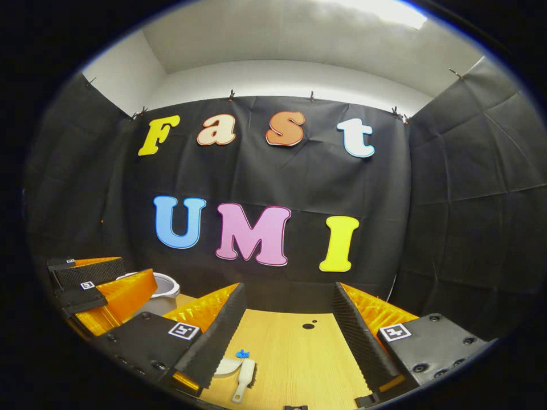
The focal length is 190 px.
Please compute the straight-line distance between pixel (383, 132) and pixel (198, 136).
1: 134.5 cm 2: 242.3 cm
1: 134.5 cm

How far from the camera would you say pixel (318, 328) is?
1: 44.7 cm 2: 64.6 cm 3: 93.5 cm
2: 64.6 cm

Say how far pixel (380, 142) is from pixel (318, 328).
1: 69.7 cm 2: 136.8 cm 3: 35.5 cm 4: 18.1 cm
2: 136.8 cm

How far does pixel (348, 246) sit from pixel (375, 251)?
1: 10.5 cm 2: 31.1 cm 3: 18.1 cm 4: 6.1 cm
3: 18.1 cm

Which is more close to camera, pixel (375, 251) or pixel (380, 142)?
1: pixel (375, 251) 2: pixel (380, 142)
1: pixel (375, 251)

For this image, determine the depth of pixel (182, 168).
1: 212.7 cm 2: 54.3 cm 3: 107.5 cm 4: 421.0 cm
3: 107.5 cm

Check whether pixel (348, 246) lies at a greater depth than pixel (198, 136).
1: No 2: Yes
1: No

